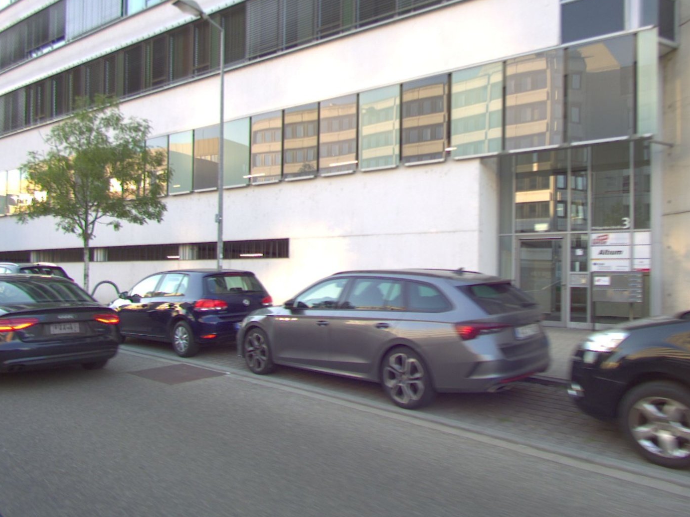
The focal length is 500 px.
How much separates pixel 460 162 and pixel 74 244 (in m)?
17.7

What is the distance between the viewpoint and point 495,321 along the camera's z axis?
4.70 meters

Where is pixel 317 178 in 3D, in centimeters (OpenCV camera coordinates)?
(-76, -226, 1465)

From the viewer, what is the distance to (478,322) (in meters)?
4.73

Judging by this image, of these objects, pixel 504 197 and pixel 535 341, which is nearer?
pixel 535 341

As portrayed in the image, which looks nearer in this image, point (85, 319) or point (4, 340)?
point (4, 340)

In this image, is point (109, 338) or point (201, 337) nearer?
point (109, 338)

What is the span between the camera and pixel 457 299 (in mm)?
5009

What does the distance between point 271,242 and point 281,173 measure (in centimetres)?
245

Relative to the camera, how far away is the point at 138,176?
1383 centimetres

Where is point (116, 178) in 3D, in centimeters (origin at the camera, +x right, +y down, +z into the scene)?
(-573, -198, 1307)

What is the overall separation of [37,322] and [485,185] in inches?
379

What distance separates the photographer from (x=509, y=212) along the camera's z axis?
13.6 m

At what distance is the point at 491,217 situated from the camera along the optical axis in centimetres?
1242

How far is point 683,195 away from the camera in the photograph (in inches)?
401

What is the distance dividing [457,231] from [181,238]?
10517 mm

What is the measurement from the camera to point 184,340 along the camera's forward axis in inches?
334

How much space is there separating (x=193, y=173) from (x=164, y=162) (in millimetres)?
4923

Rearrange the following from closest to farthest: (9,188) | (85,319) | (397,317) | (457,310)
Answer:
(457,310), (397,317), (85,319), (9,188)

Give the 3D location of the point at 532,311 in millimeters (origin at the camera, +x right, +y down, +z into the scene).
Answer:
(1962, 540, 5047)

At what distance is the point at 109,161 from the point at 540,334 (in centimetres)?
1174

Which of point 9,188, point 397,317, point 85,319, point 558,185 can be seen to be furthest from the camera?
point 9,188

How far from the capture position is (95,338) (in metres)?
6.29
